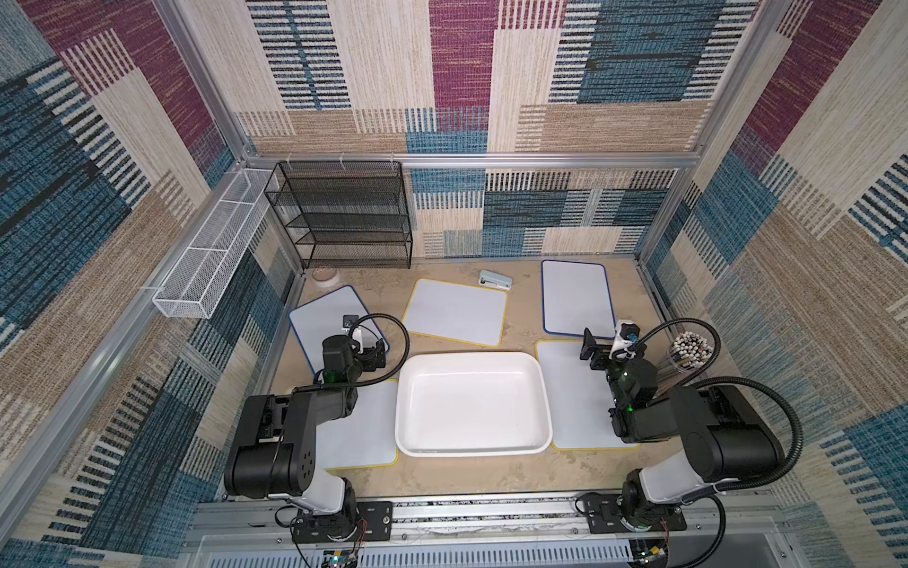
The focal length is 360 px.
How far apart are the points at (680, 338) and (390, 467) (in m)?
0.723
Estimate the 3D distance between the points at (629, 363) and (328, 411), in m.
0.581
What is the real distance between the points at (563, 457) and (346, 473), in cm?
49.9
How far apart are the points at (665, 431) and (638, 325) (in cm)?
23.7
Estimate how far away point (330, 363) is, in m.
0.731
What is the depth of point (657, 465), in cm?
62.1
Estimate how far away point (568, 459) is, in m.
0.831
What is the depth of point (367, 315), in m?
0.802
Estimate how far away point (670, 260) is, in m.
1.130
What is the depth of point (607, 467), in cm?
82.3
